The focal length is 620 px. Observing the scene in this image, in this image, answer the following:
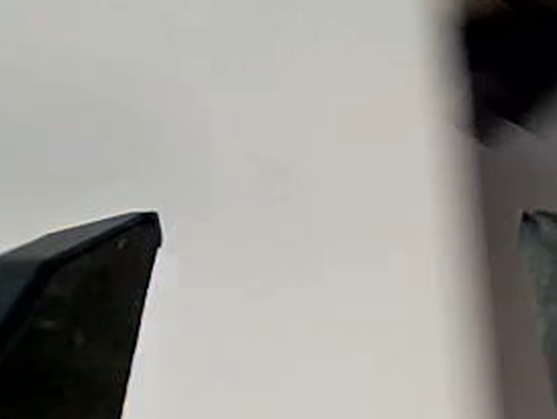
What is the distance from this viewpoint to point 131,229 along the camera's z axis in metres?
0.089

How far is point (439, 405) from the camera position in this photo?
20.2 centimetres

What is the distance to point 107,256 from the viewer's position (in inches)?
3.27

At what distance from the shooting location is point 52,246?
3.08 inches
